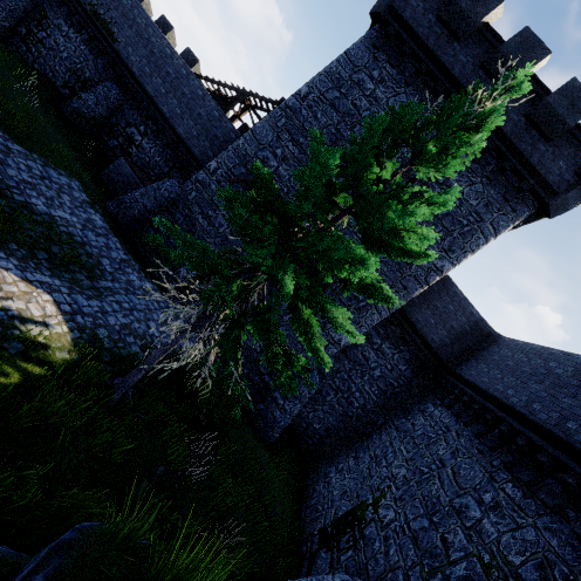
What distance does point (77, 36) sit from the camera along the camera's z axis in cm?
2083

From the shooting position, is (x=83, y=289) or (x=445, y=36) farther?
(x=445, y=36)

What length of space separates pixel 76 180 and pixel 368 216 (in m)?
12.6

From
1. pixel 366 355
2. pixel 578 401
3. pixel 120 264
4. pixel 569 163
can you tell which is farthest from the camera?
pixel 366 355

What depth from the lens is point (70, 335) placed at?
27.8ft

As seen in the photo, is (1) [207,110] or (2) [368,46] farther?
(1) [207,110]

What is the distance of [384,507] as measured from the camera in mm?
11729

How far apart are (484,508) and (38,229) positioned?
45.3 feet

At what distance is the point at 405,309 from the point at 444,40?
35.8ft

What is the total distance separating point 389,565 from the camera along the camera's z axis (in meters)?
9.46

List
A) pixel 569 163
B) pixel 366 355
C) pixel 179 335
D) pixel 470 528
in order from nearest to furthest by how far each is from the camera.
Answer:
pixel 179 335, pixel 470 528, pixel 569 163, pixel 366 355

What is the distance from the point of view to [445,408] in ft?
49.7

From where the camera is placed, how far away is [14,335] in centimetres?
697

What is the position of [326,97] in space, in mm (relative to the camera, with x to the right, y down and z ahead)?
(1427, -8052, 15714)

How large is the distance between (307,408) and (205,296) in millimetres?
13953

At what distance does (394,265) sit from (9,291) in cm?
1276

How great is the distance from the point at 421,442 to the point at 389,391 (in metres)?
4.28

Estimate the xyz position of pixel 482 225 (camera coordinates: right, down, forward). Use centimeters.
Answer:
(735, -253, 1503)

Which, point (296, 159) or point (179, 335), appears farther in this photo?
point (296, 159)

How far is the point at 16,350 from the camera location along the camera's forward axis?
6.82 metres

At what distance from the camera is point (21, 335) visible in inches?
283

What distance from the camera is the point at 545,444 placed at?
920 centimetres

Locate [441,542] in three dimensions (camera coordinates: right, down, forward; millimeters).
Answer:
(3488, 5916, 9090)
